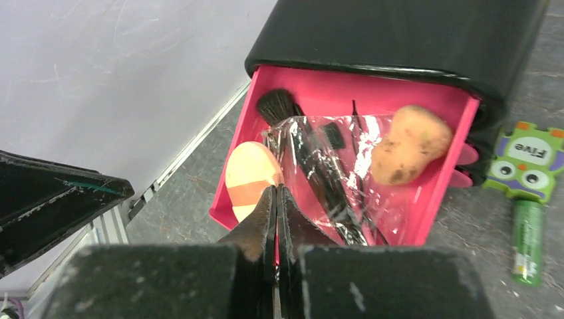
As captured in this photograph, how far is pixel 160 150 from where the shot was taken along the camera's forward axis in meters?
0.571

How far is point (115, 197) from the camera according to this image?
0.662 feet

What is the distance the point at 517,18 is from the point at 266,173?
16.0cm

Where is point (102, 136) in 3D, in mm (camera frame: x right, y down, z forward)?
(-307, -41, 493)

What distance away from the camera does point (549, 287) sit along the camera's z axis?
23.2cm

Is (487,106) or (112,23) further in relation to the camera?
(112,23)

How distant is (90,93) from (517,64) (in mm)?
514

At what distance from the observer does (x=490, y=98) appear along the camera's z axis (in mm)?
149

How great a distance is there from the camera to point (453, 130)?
0.168m

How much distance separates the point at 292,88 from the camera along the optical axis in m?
0.258

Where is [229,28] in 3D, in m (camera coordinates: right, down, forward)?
(-0.090, -0.233, 0.503)

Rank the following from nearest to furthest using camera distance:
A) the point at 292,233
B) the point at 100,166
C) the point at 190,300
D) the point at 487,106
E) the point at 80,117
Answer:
the point at 190,300 → the point at 292,233 → the point at 487,106 → the point at 80,117 → the point at 100,166

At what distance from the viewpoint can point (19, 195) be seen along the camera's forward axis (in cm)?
16.3

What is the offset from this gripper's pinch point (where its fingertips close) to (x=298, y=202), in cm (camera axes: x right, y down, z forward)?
(1.6, 1.8, 9.0)

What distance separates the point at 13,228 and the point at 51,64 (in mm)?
331

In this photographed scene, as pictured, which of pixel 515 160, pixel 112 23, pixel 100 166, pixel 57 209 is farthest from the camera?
pixel 100 166

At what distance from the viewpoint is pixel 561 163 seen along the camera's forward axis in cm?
24.3

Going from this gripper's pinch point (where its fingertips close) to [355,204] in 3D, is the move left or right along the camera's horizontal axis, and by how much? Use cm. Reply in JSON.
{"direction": "right", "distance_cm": 5.7}

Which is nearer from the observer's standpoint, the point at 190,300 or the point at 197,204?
the point at 190,300

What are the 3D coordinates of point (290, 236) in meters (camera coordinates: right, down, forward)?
(0.003, 0.022, 0.083)

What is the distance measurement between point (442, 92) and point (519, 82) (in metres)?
0.040

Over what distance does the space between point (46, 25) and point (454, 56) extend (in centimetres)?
46.2

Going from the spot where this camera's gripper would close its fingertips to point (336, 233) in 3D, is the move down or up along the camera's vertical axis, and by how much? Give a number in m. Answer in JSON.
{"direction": "down", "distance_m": 0.038}

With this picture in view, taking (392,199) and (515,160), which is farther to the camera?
(515,160)

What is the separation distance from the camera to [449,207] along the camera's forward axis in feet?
0.941

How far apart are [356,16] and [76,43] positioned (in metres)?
0.394

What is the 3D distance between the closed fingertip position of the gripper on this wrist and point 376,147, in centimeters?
8.1
